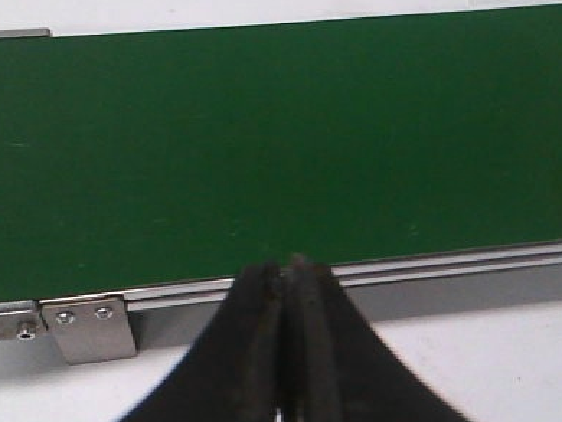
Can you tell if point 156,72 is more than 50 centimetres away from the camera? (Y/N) N
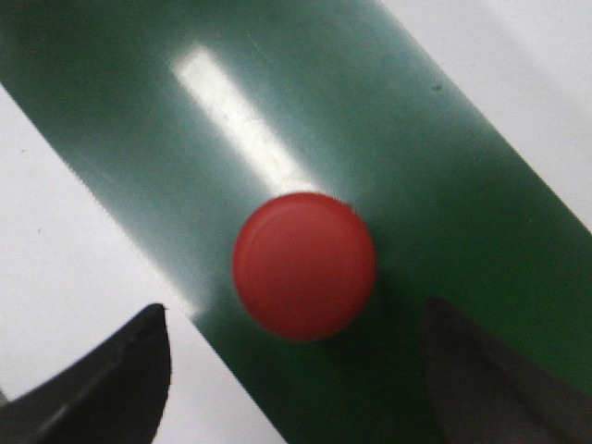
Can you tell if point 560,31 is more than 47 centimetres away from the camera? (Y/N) N
